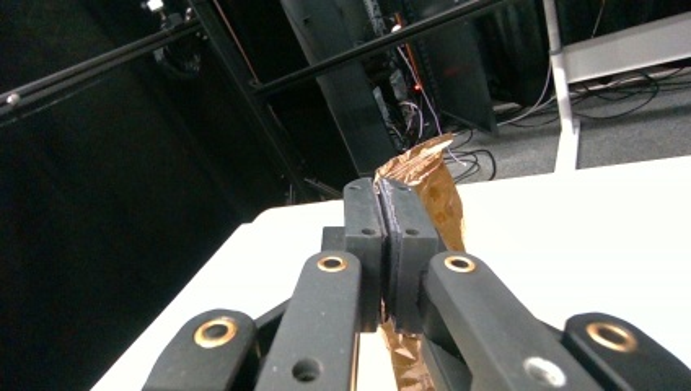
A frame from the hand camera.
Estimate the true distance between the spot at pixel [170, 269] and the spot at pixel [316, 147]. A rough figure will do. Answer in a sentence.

Measured in 3D, the distance from the spot at pixel [170, 269] to the spot at pixel [316, 147] is 73 cm.

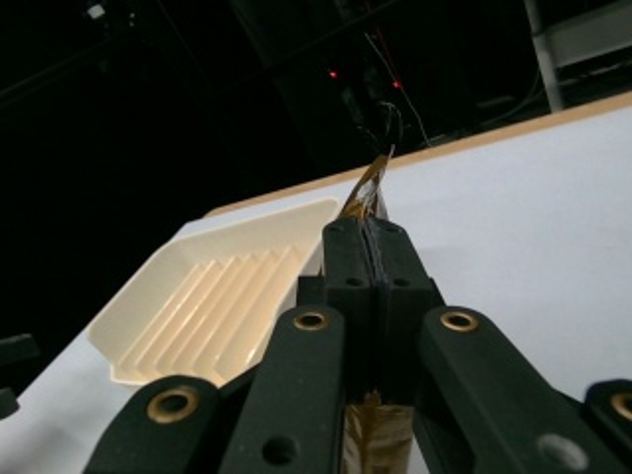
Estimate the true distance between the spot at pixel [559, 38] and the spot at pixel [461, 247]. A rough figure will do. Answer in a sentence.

Measured in 3D, the distance from the spot at pixel [559, 38] to the spot at pixel [461, 247] is 146 cm.

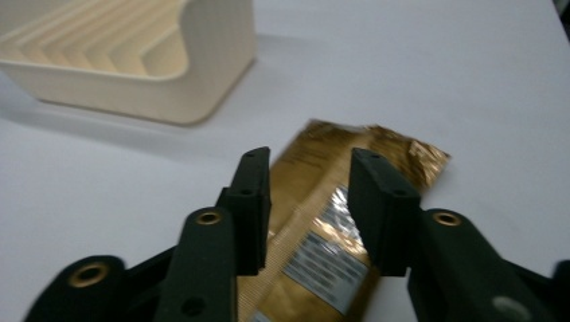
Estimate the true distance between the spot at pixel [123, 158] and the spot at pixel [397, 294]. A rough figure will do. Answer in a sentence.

Measured in 3D, the distance from the spot at pixel [123, 158] to the spot at pixel [397, 294] is 21 cm.

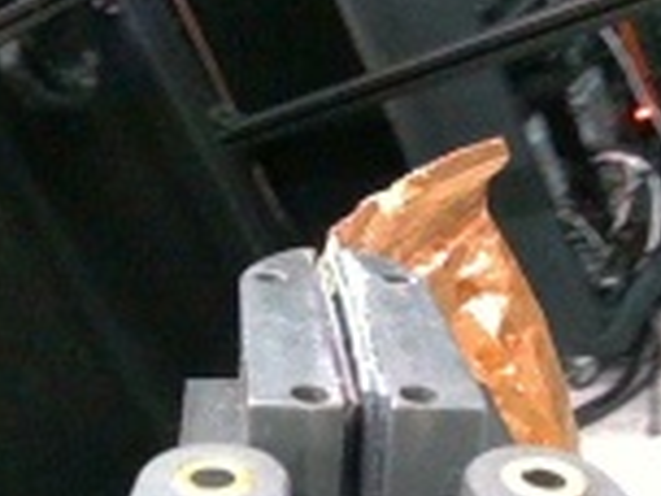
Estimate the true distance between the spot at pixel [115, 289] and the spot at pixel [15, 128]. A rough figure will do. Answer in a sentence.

Measured in 3D, the distance from the spot at pixel [115, 289] to the spot at pixel [15, 128] is 29 cm.

